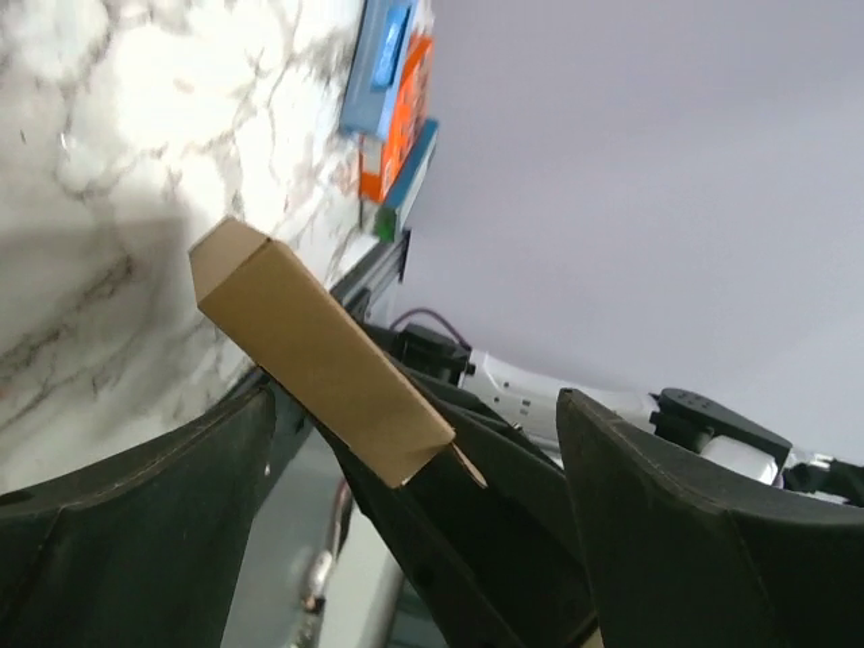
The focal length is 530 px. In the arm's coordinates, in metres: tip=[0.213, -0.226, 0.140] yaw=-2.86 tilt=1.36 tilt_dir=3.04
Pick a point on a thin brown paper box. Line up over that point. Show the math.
Thin brown paper box: pixel (257, 290)
Spot straight below the gripper: (354, 383)
Error right in the picture ≈ 0.013 m (measured parallel to the ground, though from here the point appears left of the landing spot)
Error up in the picture ≈ 0.024 m
Picture right, in the arm's axes = (cos(yaw), sin(yaw)) = (cos(-2.86), sin(-2.86)) = (-0.961, -0.278)
Picture up, in the arm's axes = (-sin(yaw), cos(yaw)) = (0.278, -0.961)
Move = error right * picture right + error up * picture up = 0.013 * (-0.961, -0.278) + 0.024 * (0.278, -0.961) = (-0.006, -0.027) m
New position = tip + move = (0.213, -0.226) + (-0.006, -0.027) = (0.207, -0.253) m
Length of the move = sqrt((-0.006)^2 + (-0.027)^2) = 0.028 m
Already lined up (within 0.02 m)? 0.028 >= 0.02, so no
